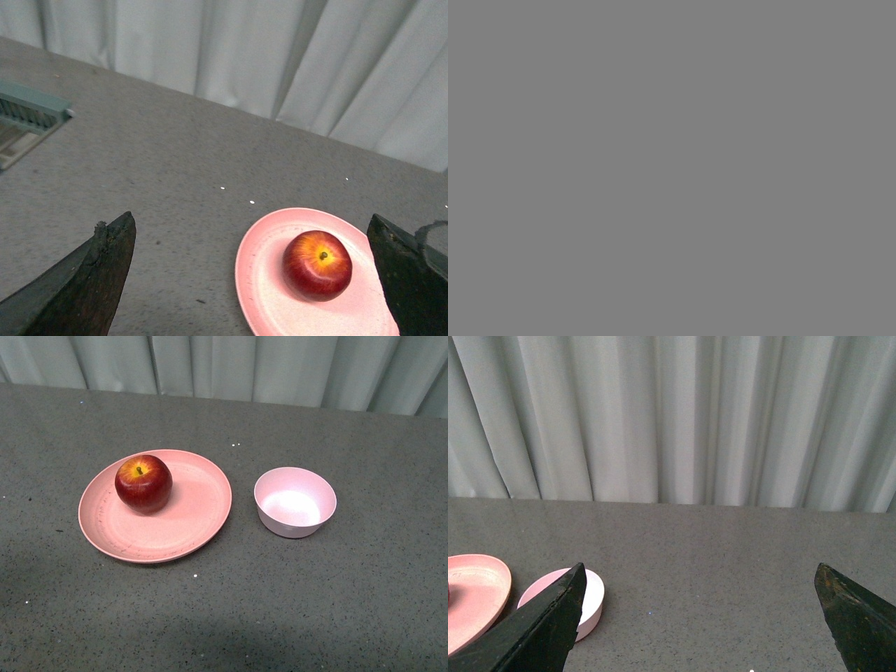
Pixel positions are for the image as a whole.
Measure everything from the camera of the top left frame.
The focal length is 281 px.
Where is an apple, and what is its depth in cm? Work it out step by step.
Position in the image: (316, 264)
Edges: (293, 285), (342, 244)
Size in pixels = √((342 - 293)² + (285 - 244)²) = 64 px
Actual size ≈ 7.5 cm
Depth = focal length · actual size / size in pixels = 281 · 7.5 / 64 = 32.9 cm
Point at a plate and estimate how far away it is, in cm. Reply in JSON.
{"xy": [262, 295], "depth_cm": 34.4}
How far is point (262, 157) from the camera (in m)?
0.551
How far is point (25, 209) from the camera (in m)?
0.377
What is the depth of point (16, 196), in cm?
38.8
